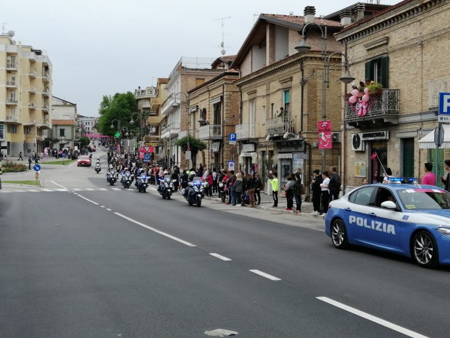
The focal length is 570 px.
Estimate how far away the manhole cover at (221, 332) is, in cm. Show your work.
Endpoints: (204, 332), (238, 333)
Real size ~ 33.9 cm
Apparent size = sqrt((238 - 204)**2 + (333 - 332)**2) = 34 px
Depth = focal length * real size / apparent size = 570 * 33.9 / 34 = 568.3 cm
